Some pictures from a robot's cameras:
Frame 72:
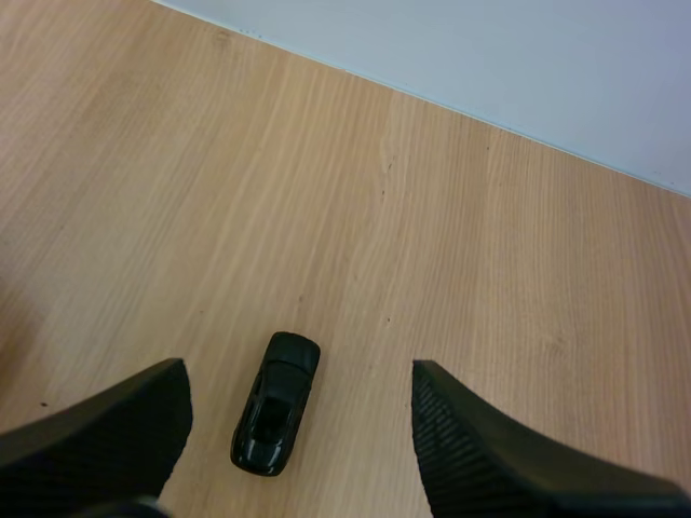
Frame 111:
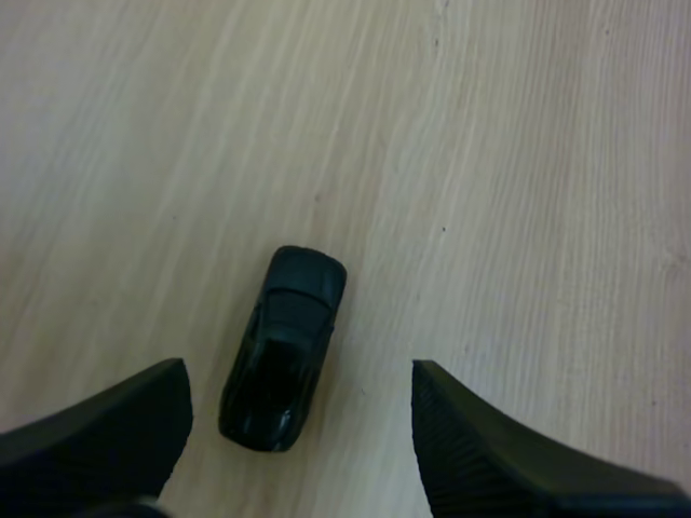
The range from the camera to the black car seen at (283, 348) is 13.0 centimetres.
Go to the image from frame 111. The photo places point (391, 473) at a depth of 14.9 centimetres.
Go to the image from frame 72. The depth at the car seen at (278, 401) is 19.3 centimetres.
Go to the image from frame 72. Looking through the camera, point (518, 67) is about 28.4 centimetres away.
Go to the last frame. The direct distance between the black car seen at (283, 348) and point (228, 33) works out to 13.0 centimetres.
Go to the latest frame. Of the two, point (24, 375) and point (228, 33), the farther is point (228, 33).
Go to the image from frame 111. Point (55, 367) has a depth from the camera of 13.7 centimetres.
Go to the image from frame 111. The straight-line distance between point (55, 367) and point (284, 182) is 10.1 centimetres.
